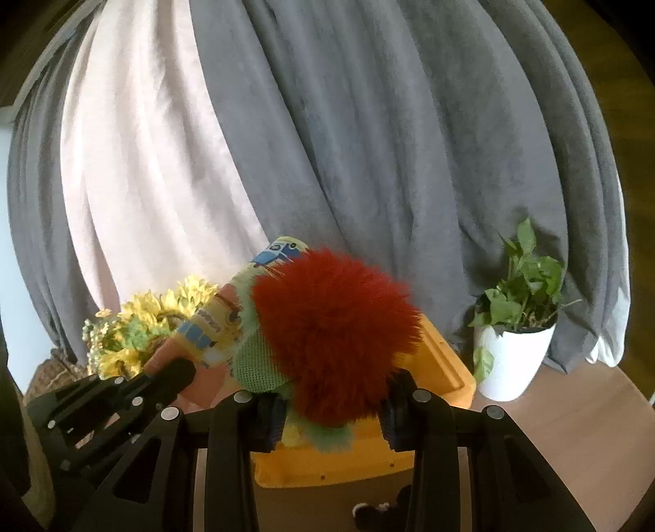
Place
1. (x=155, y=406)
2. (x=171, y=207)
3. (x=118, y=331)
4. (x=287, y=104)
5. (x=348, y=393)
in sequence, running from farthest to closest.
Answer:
(x=171, y=207), (x=287, y=104), (x=118, y=331), (x=155, y=406), (x=348, y=393)

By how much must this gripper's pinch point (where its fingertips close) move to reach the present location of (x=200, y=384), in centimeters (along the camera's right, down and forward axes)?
(-8.8, 3.2, 1.3)

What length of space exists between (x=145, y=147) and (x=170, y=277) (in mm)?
256

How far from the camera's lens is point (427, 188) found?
0.304m

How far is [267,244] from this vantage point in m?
0.469

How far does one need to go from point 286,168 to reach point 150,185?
269 millimetres

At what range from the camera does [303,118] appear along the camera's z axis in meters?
0.312

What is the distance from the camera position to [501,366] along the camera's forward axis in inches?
11.24

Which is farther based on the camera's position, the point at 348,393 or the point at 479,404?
the point at 479,404

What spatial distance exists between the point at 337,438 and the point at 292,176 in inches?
12.89

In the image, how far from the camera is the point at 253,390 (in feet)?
0.262

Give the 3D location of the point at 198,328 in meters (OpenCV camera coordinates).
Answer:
(-0.088, 0.031, 0.148)

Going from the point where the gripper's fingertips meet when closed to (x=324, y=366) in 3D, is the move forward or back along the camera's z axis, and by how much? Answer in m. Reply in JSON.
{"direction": "back", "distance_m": 0.051}

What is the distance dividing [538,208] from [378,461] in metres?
0.429

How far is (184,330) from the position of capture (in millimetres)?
143

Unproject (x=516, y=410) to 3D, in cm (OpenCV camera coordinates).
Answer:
(29.7, 20.7, 28.6)

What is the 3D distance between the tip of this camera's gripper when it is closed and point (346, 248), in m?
0.274

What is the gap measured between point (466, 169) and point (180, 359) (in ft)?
1.474

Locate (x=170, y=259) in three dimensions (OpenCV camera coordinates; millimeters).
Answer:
(-304, -42, 407)

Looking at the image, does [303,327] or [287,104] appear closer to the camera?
[303,327]

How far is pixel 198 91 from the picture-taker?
0.325 m

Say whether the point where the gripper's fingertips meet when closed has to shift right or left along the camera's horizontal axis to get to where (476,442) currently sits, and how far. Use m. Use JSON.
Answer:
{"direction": "right", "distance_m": 0.045}

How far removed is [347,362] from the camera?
0.258 ft

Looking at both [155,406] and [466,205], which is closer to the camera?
[155,406]

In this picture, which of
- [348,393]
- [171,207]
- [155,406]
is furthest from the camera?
[171,207]

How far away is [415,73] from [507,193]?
8.75 inches

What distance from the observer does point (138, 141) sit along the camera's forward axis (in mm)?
310
